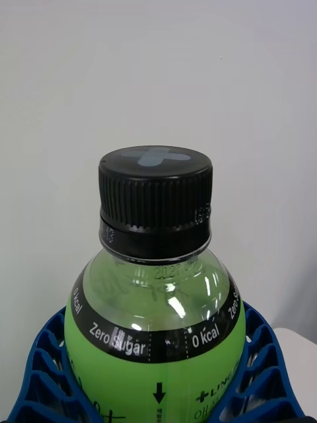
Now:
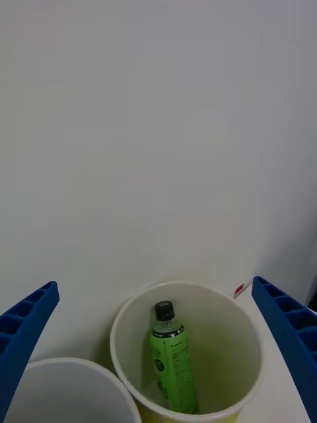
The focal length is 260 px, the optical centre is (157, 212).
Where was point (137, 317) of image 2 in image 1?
out of view
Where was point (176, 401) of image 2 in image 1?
out of view
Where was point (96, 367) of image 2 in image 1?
out of view
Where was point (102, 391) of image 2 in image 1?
out of view
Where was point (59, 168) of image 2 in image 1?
out of view
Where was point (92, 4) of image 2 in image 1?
out of view
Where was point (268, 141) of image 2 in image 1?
[286, 155]
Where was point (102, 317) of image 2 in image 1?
out of view
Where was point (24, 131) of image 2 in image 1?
out of view
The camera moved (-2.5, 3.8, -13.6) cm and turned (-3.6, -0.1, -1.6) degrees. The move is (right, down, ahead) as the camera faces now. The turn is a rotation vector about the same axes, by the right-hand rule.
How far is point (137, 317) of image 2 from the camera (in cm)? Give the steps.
Match in image 1: out of view, so can't triangulate
Depth ~ 41.1 cm
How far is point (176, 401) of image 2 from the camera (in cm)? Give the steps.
Match in image 1: out of view, so can't triangulate
Depth ~ 40.3 cm
